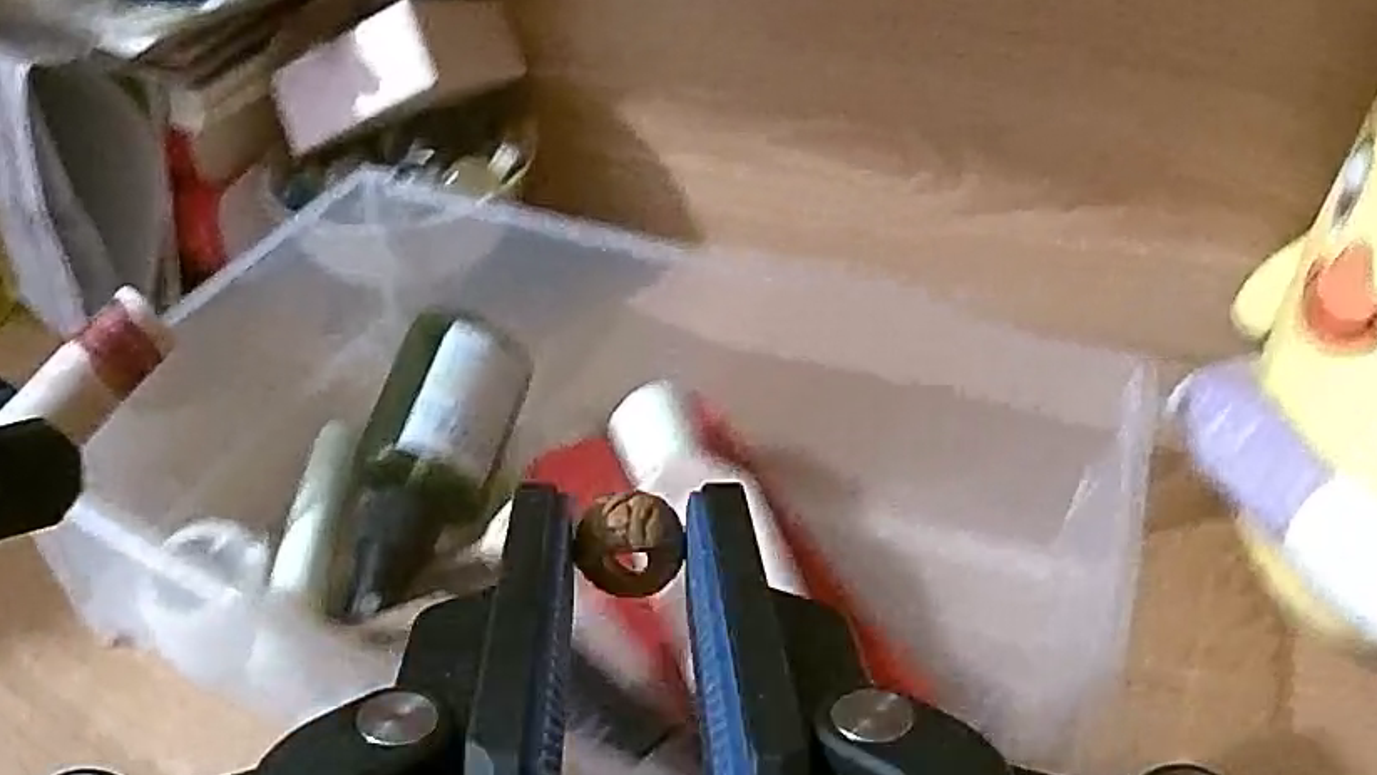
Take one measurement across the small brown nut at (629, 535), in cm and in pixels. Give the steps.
Actual size ≈ 1.3 cm
Opposite edges: (629, 492), (629, 596)
Size in pixels = 596 − 492 = 104 px
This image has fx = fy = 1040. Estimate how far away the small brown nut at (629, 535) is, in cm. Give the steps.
Distance = focal length × actual size ÷ size in pixels = 1040 × 1.3 ÷ 104 = 13.0 cm
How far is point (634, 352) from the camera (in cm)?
32.1
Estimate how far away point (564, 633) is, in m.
0.094
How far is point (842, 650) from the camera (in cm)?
9.1
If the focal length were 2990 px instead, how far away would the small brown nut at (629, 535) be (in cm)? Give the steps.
Distance = focal length × actual size ÷ size in pixels = 2990 × 1.3 ÷ 104 = 37.4 cm
